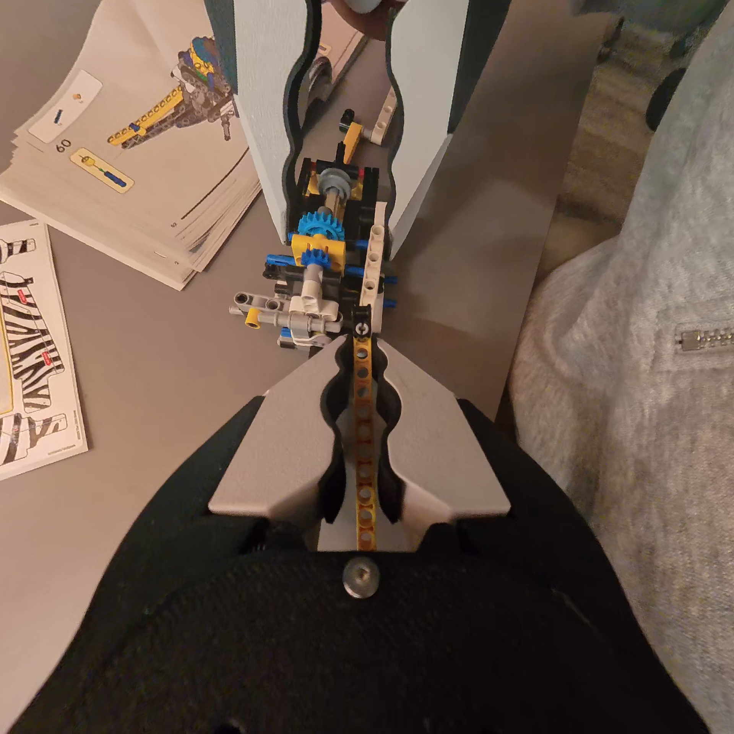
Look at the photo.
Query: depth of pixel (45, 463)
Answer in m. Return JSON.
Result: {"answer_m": 0.156}
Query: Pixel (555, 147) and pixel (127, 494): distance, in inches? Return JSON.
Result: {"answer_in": 14.8}
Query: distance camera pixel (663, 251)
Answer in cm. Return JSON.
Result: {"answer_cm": 11.4}
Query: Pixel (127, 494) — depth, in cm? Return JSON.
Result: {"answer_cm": 15.7}
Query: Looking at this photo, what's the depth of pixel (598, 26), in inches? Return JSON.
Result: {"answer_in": 11.3}
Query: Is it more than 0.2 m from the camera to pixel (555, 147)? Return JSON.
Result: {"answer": true}
